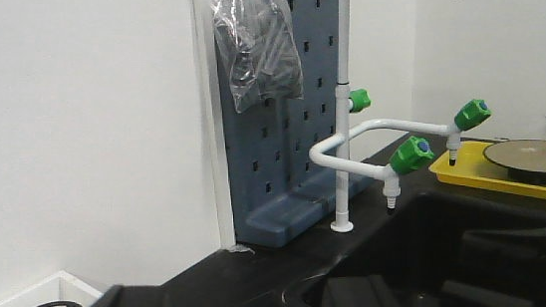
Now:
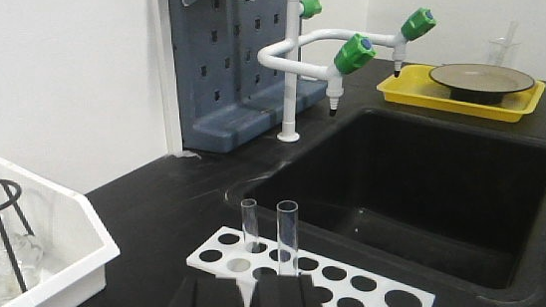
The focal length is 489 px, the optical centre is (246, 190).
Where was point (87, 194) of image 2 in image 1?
hidden
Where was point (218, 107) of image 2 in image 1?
[269, 198]
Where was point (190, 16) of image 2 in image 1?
[242, 118]
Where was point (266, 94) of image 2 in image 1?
[316, 181]
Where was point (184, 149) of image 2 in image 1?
[237, 243]
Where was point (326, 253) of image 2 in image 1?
out of view
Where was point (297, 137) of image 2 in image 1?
[351, 226]
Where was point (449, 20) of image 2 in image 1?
[499, 92]
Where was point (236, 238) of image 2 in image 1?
out of view
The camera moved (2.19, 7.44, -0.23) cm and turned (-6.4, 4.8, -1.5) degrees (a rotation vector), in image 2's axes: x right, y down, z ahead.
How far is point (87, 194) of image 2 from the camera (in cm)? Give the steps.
In image 1: hidden, so can't triangulate
Depth by eye ≈ 80.9 cm
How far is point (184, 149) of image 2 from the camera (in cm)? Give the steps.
In image 1: (237, 243)
Lens distortion: small
Corrected for the turn = (237, 243) rotated by (6.4, -4.8, 1.5) degrees = (195, 187)
Parallax in y = 187 − 149 = 38 px
Pixels from centre = 187 − 190 = -3 px
Depth = (focal length × move down − pixels from centre × move ahead) ÷ parallax = (489 × 7.44 − (-3) × (-0.23)) ÷ 38 = (3638.16 − 0.69) ÷ 38 = 3637.47 ÷ 38 = 95.7 cm
